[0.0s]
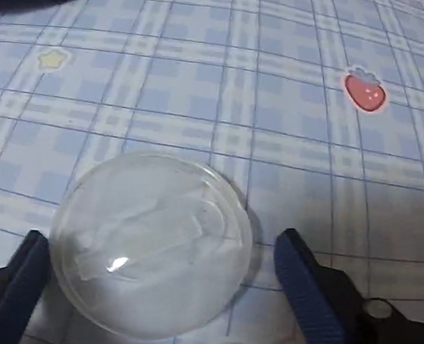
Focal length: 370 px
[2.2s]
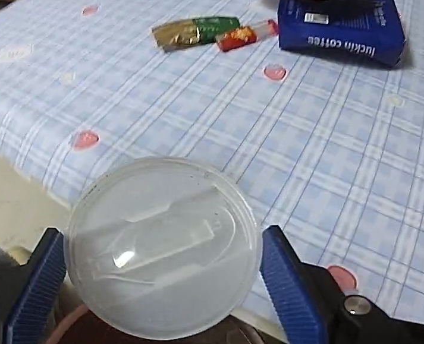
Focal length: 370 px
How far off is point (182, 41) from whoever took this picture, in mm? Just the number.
413
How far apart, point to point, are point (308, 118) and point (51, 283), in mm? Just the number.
287
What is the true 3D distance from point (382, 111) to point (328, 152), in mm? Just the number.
86
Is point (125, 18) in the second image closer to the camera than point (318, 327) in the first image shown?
no
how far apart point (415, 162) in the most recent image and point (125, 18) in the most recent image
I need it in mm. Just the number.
416
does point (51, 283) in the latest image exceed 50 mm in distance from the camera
yes
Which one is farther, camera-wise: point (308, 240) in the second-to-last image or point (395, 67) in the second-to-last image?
point (395, 67) in the second-to-last image
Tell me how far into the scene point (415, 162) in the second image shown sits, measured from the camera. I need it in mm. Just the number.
297
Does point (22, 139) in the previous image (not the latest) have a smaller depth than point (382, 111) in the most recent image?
yes
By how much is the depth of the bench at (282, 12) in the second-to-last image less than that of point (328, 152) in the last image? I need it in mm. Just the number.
107
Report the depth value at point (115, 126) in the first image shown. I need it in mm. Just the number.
149
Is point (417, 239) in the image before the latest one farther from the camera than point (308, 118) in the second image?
no
